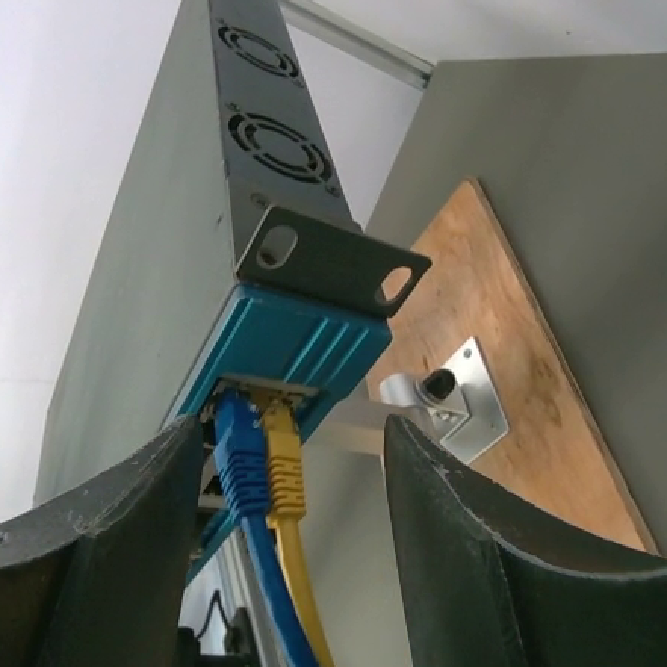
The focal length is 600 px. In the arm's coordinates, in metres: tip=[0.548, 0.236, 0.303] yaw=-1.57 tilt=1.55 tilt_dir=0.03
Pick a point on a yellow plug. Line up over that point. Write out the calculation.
Yellow plug: at (282, 460)
Going straight down, the gripper lands: right of the image
Gap right in the image ≈ -0.008 m
Gap up in the image ≈ -0.006 m
Image right, in the arm's axes = (cos(yaw), sin(yaw)) = (cos(-1.57), sin(-1.57)) = (0.001, -1.000)
Image up, in the arm's axes = (-sin(yaw), cos(yaw)) = (1.000, 0.001)
Move = gap right × image right + gap up × image up = -0.008 × (0.001, -1.000) + (-0.006) × (1.000, 0.001) = (-0.006, 0.008) m
New position = tip + move = (0.548, 0.236) + (-0.006, 0.008) = (0.542, 0.244) m
Distance to move = √((-0.006)² + 0.008²) = 0.010 m
Already lined up (within 0.02 m)? 0.010 < 0.02, so yes
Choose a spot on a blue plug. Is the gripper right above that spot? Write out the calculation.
Blue plug: at (238, 442)
Going straight down, the gripper lands: right of the image
Gap right in the image ≈ -0.009 m
Gap up in the image ≈ -0.004 m
Image right, in the arm's axes = (cos(yaw), sin(yaw)) = (cos(-1.57), sin(-1.57)) = (0.001, -1.000)
Image up, in the arm's axes = (-sin(yaw), cos(yaw)) = (1.000, 0.001)
Move = gap right × image right + gap up × image up = -0.009 × (0.001, -1.000) + (-0.004) × (1.000, 0.001) = (-0.004, 0.009) m
New position = tip + move = (0.548, 0.236) + (-0.004, 0.009) = (0.544, 0.245) m
Distance to move = √((-0.004)² + 0.009²) = 0.010 m
Lined up (within 0.02 m)? 0.010 < 0.02, so yes
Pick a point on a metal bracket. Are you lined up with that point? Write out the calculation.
Metal bracket: at (452, 397)
Going straight down, the gripper lands: right of the image
Gap right in the image ≈ -0.183 m
Gap up in the image ≈ 0.190 m
Image right, in the arm's axes = (cos(yaw), sin(yaw)) = (cos(-1.57), sin(-1.57)) = (0.001, -1.000)
Image up, in the arm's axes = (-sin(yaw), cos(yaw)) = (1.000, 0.001)
Move = gap right × image right + gap up × image up = -0.183 × (0.001, -1.000) + 0.190 × (1.000, 0.001) = (0.190, 0.183) m
New position = tip + move = (0.548, 0.236) + (0.190, 0.183) = (0.738, 0.419) m
Distance to move = √(0.190² + 0.183²) = 0.264 m
Lined up (within 0.02 m)? 0.264 ≥ 0.02, so no
